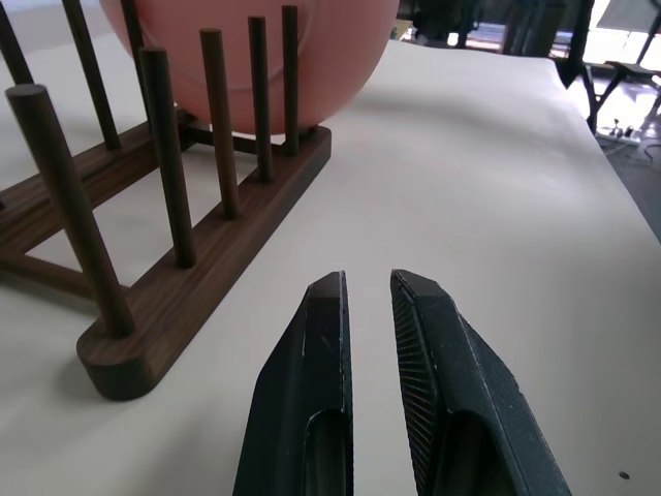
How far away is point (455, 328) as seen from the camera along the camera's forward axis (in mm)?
71

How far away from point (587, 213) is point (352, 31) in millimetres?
183

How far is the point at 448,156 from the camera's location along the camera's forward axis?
1.025 ft

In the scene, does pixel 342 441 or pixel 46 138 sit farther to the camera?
pixel 46 138

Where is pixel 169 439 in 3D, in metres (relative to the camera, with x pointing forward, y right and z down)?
(0.129, -0.051, 0.061)

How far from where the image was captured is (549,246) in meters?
0.226

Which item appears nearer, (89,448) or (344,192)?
(89,448)

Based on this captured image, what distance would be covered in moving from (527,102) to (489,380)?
17.79 inches

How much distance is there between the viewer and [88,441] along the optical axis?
0.127 metres

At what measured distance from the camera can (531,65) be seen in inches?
22.35

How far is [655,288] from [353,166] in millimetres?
188

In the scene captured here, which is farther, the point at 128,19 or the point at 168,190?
the point at 128,19

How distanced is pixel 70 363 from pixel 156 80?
0.351 ft

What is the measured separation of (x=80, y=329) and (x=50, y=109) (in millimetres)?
93

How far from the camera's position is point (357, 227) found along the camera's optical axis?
9.09 inches

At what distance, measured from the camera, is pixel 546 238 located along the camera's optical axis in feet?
0.761

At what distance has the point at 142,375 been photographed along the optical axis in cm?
13.8

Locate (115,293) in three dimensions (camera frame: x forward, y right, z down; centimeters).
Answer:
(13.7, -7.3, 1.5)

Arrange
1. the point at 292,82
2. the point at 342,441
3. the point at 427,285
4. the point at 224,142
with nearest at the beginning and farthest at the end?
the point at 342,441 < the point at 427,285 < the point at 224,142 < the point at 292,82

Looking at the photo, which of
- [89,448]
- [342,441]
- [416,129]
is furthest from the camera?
[416,129]

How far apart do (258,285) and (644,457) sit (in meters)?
0.157

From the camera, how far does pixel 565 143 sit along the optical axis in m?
0.350

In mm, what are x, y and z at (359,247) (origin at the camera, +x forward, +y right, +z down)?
(216, 16, -1)
